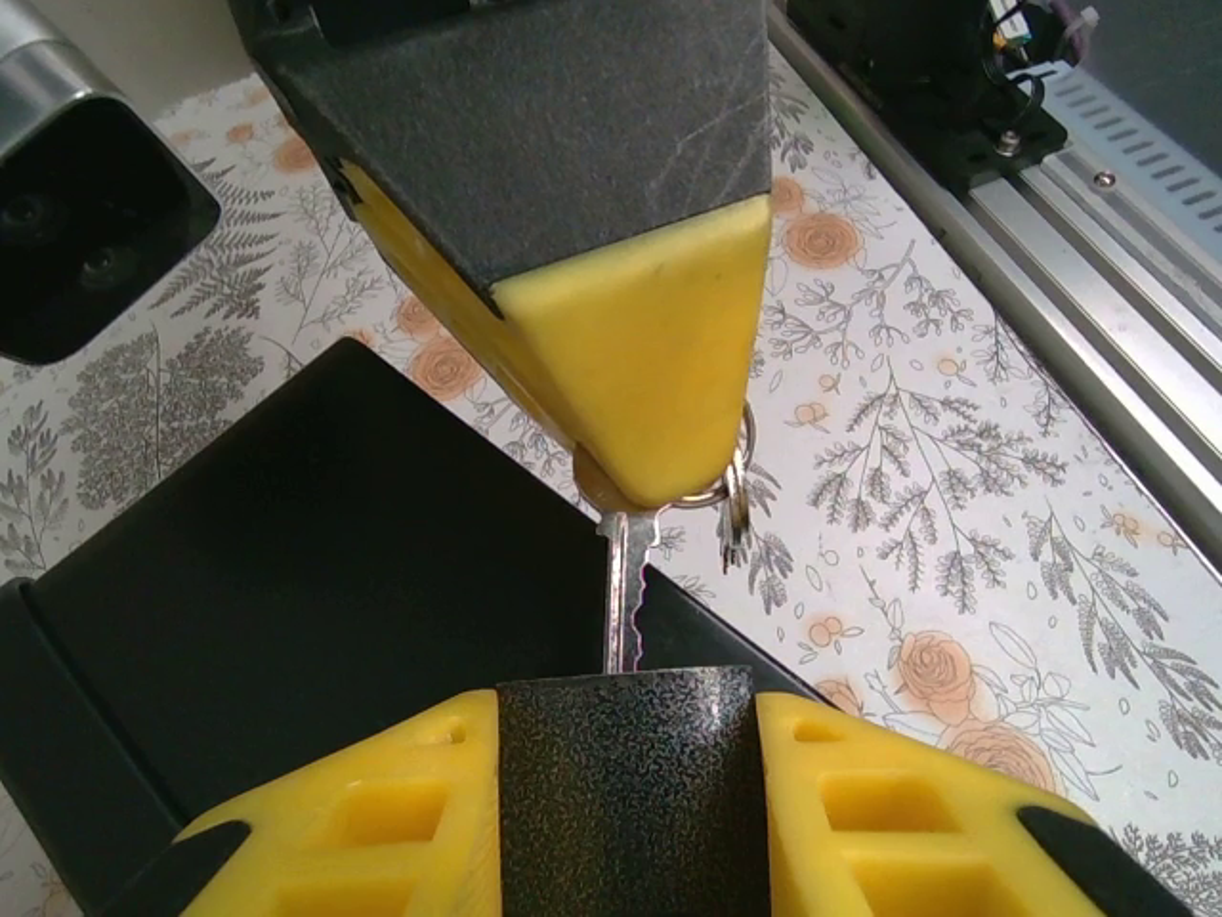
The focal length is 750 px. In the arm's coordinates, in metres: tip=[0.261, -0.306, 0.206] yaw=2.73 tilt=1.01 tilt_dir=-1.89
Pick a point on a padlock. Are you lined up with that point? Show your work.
Padlock: at (629, 791)
Going straight down, the gripper lands at: (631, 732)
Error right in the picture ≈ 0.000 m
Error up in the picture ≈ -0.009 m
Picture right, in the arm's axes = (cos(yaw), sin(yaw)) = (cos(2.73), sin(2.73)) = (-0.916, 0.400)
Picture up, in the arm's axes = (-sin(yaw), cos(yaw)) = (-0.400, -0.916)
Move = error right · picture right + error up · picture up = 0.000 · (-0.916, 0.400) + (-0.009) · (-0.400, -0.916) = (0.004, 0.008) m
Goal = tip + move = (0.261, -0.306) + (0.004, 0.008) = (0.265, -0.298) m
Length of the move = √(0.004² + 0.008²) = 0.009 m
Lined up (within 0.02 m)? 0.009 < 0.02, so yes
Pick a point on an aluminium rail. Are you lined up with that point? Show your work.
Aluminium rail: at (1070, 287)
Going straight down, the gripper lands at: (631, 732)
Error right in the picture ≈ 0.186 m
Error up in the picture ≈ 0.232 m
Picture right, in the arm's axes = (cos(yaw), sin(yaw)) = (cos(2.73), sin(2.73)) = (-0.916, 0.400)
Picture up, in the arm's axes = (-sin(yaw), cos(yaw)) = (-0.400, -0.916)
Move = error right · picture right + error up · picture up = 0.186 · (-0.916, 0.400) + 0.232 · (-0.400, -0.916) = (-0.263, -0.138) m
Goal = tip + move = (0.261, -0.306) + (-0.263, -0.138) = (-0.002, -0.444) m
Length of the move = √((-0.263)² + (-0.138)²) = 0.297 m
Lined up (within 0.02 m)? 0.297 ≥ 0.02, so no
